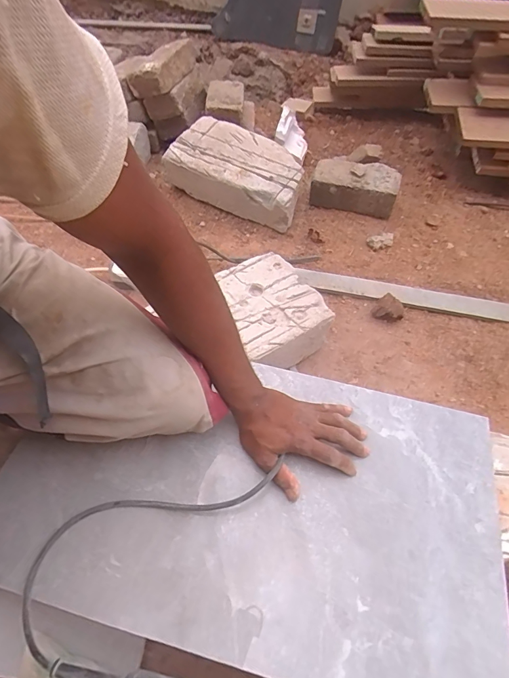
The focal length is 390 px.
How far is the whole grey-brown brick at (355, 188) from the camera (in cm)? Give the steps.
Endpoints: (312, 178), (398, 194)
Actual size ≈ 22.3 cm
Size in the image = √((398 − 312)² + (194 − 178)²) = 87 px
Depth = focal length × actual size / size in the image = 390 × 22.3 / 87 = 100.0 cm
